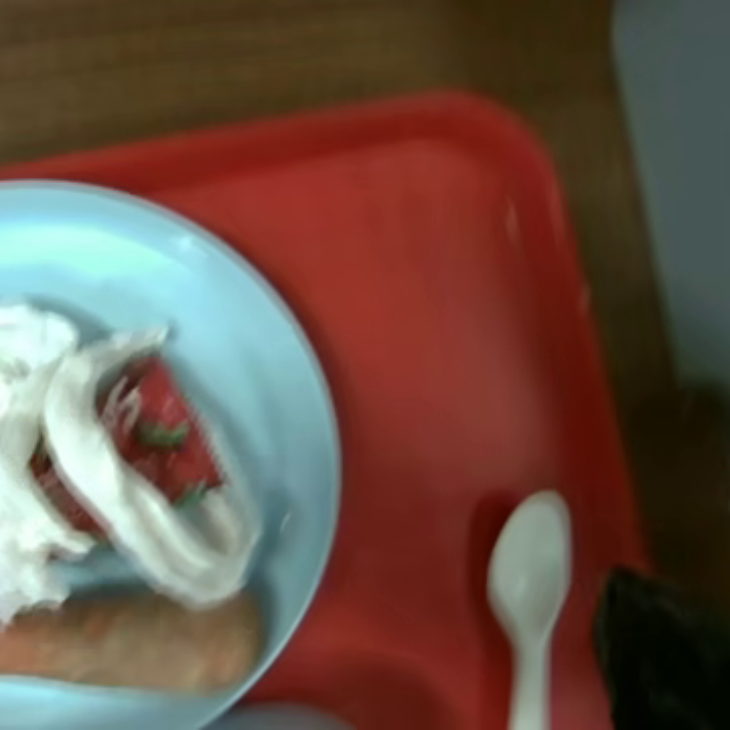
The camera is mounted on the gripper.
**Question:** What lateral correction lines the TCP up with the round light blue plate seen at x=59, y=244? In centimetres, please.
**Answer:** Left by 7.5cm.

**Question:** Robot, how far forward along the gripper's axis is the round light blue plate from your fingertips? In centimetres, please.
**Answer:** ~13.8cm.

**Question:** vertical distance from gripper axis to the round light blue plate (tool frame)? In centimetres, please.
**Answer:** Up by 1.4cm.

